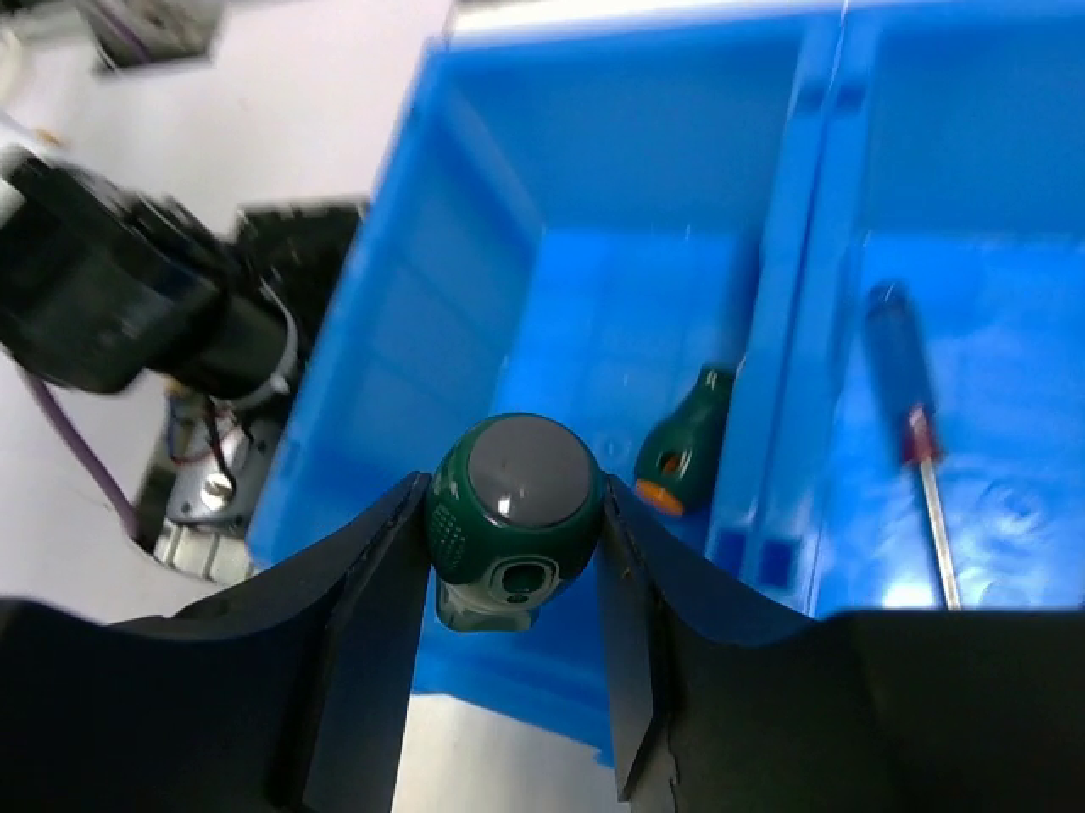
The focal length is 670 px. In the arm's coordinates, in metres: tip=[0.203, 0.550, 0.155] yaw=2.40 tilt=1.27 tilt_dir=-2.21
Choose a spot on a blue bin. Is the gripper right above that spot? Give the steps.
Blue bin: at (585, 232)
Where the gripper would land: (514, 490)
Error right in the image ≈ -0.018 m, ignoring height (the point only appears right of the landing spot because of the viewpoint)
Error up in the image ≈ 0.166 m
Image right, in the arm's axes = (cos(yaw), sin(yaw)) = (cos(2.40), sin(2.40)) = (-0.737, 0.675)
Image up, in the arm's axes = (-sin(yaw), cos(yaw)) = (-0.675, -0.737)
Move = error right * image right + error up * image up = -0.018 * (-0.737, 0.675) + 0.166 * (-0.675, -0.737) = (-0.099, -0.134) m
Target = tip + move = (0.203, 0.550) + (-0.099, -0.134) = (0.104, 0.416) m
Distance to move = sqrt((-0.099)^2 + (-0.134)^2) = 0.167 m
Lined up (within 0.02 m)? 0.167 >= 0.02, so no
